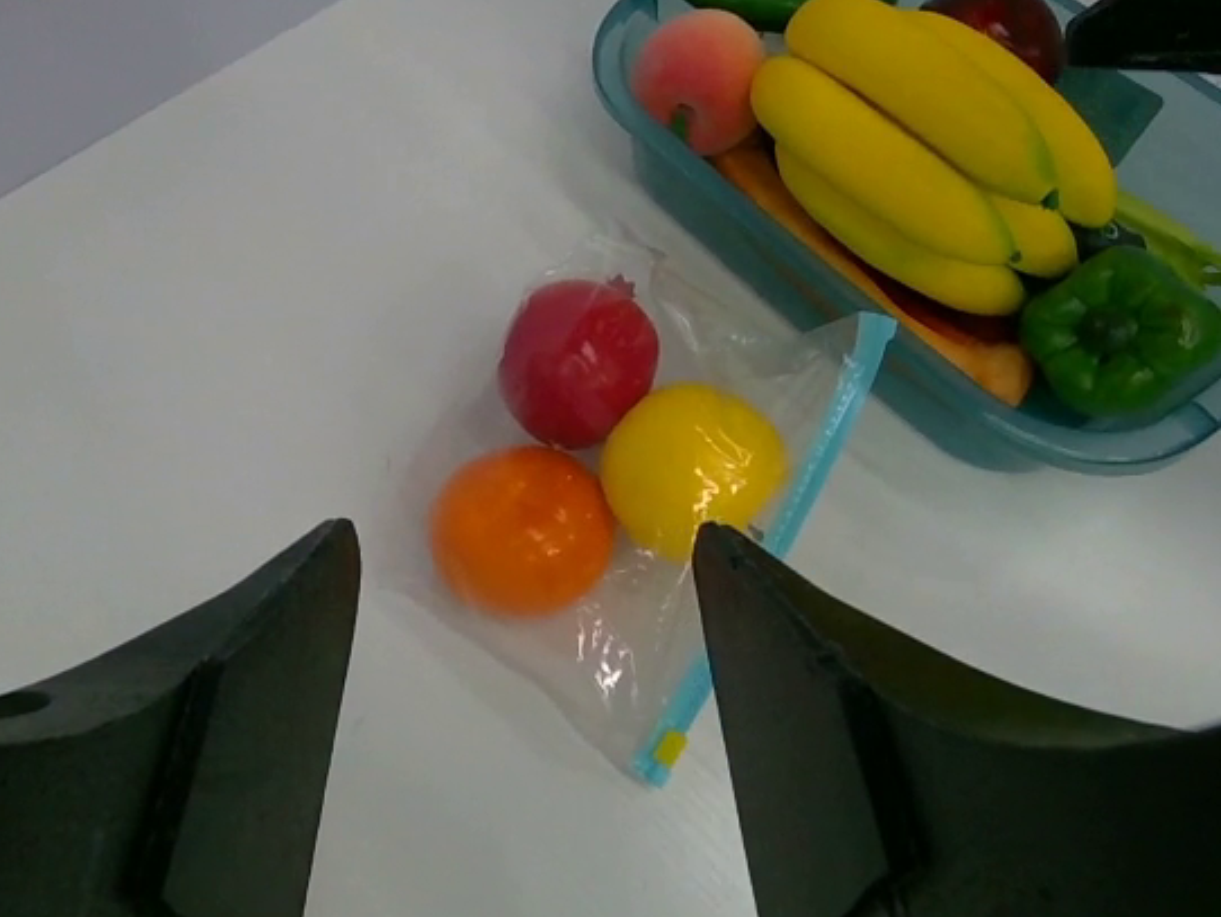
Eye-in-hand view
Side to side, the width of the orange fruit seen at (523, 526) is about 0.082 m.
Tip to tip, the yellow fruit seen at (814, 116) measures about 0.149 m.
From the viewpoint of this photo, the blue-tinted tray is 0.463 m away.
